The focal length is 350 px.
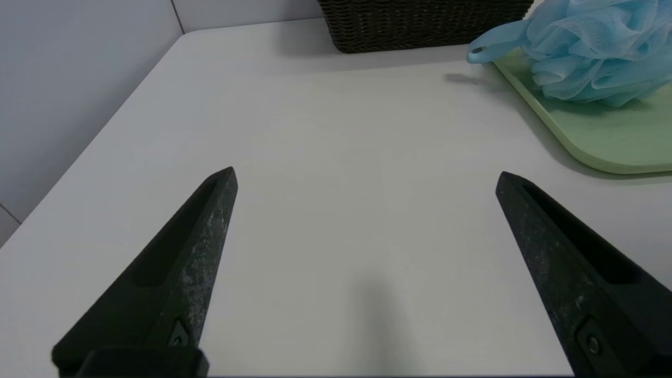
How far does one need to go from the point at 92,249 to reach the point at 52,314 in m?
0.05

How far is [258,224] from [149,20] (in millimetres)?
424

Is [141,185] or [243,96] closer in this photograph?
[141,185]

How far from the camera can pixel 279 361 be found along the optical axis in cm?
17.4

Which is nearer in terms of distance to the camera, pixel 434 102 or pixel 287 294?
pixel 287 294

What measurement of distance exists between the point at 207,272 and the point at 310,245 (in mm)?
133

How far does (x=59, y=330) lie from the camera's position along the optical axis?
197 mm

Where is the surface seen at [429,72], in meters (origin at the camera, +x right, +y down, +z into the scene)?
(0.105, -0.131, 0.392)

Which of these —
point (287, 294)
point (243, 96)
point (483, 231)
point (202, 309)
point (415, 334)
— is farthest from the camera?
point (243, 96)

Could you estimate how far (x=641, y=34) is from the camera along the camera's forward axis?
24.4 centimetres

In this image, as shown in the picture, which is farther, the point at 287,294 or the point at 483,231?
the point at 483,231

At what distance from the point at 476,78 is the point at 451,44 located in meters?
0.10

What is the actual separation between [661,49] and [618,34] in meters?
0.03

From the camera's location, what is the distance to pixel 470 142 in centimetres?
29.0

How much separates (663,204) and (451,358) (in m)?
0.18

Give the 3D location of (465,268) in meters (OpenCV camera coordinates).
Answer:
(0.075, 0.046, 0.202)

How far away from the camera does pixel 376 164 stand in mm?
280

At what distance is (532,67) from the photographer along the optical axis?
0.32 metres

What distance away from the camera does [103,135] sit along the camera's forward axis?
1.164 ft

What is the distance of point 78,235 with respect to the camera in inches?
9.94

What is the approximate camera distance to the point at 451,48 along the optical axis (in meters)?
0.44

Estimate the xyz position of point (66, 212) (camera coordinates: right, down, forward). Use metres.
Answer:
(-0.210, 0.018, 0.272)

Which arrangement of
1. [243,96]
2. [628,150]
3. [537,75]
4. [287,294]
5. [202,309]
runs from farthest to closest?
1. [243,96]
2. [537,75]
3. [628,150]
4. [287,294]
5. [202,309]
